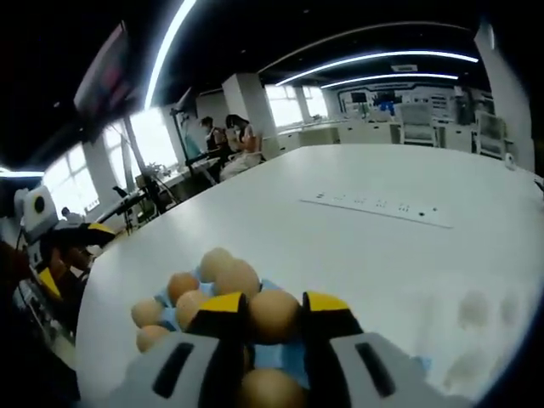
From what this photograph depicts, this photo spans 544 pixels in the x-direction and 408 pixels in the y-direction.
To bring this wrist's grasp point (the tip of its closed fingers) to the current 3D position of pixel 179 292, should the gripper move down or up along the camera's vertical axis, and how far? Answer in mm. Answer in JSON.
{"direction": "down", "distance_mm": 24}

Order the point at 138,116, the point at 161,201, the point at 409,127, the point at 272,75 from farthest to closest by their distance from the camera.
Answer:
the point at 272,75 > the point at 138,116 > the point at 409,127 > the point at 161,201

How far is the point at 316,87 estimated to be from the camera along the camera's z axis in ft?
17.512

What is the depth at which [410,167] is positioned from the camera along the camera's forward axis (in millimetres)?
364

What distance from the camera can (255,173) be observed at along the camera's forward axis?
0.669 meters

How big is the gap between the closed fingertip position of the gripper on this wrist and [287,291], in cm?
5.2

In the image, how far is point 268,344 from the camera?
0.297 ft

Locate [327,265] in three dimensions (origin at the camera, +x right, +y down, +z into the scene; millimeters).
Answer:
(60, 62, 188)

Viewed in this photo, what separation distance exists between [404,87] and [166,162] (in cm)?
773.4

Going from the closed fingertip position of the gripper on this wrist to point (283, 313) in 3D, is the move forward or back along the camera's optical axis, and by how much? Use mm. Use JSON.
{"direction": "back", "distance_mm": 40}

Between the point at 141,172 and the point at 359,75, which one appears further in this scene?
the point at 359,75

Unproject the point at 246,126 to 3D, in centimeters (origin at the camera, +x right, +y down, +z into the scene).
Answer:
(-32.8, -100.3, 194.6)

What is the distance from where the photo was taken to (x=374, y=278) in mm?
150

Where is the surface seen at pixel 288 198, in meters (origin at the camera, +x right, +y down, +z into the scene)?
(0.030, -0.025, 0.382)

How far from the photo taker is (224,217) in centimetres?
38.2

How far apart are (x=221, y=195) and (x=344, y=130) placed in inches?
90.06

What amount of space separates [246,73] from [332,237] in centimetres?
459.0

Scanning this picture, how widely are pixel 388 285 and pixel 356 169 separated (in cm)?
37.6

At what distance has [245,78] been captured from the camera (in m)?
3.342

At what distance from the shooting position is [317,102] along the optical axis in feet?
18.077

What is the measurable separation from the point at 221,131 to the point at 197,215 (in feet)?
7.475

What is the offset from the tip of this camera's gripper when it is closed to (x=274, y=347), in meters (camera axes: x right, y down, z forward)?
(-0.012, 0.031, -0.039)

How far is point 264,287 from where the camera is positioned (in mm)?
139

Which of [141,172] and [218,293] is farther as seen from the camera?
[141,172]

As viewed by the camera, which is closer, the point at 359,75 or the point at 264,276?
the point at 264,276

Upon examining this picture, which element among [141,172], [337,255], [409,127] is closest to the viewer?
[337,255]

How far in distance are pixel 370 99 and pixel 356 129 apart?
12.190 feet
